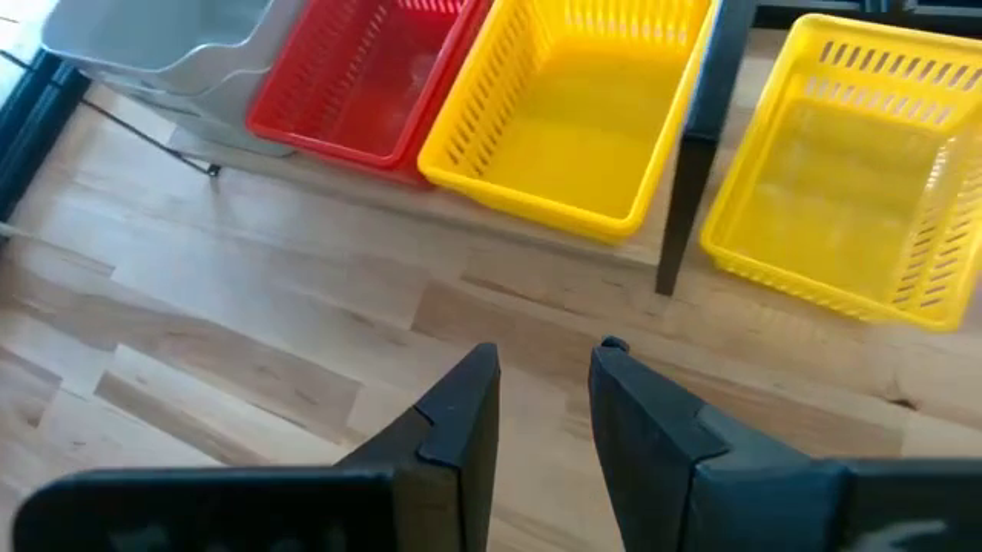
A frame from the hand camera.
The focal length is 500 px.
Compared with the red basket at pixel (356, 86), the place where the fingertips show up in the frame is lower.
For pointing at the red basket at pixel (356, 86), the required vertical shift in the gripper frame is up.
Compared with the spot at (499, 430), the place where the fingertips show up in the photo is higher.
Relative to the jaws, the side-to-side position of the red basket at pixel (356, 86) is 114 mm left.
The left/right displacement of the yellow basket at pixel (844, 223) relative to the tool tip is 190 mm right.
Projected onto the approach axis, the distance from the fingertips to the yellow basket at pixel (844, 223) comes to 188 mm.
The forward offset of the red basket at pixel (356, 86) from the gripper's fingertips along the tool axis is 280 mm.
